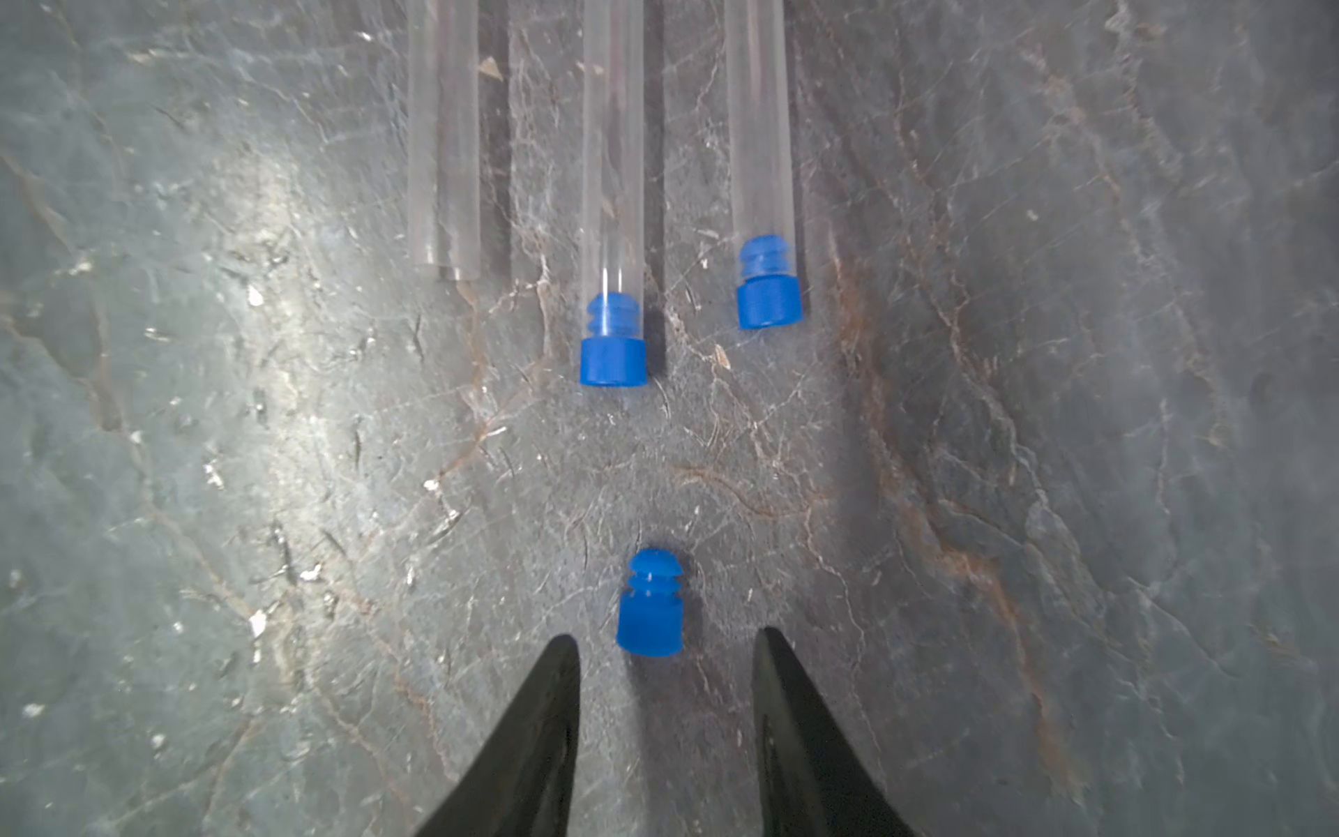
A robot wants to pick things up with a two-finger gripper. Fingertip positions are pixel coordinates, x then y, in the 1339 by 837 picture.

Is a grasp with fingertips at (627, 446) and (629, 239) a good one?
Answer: Yes

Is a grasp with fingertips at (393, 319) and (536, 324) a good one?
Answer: No

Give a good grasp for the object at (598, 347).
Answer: [[544, 345], [675, 347]]

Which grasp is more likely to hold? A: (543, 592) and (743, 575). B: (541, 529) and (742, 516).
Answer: A

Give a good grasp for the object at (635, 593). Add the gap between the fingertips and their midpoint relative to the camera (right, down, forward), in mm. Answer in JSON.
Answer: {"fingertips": [[596, 472], [699, 721]], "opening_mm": 68, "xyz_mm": [-2, 47, 121]}

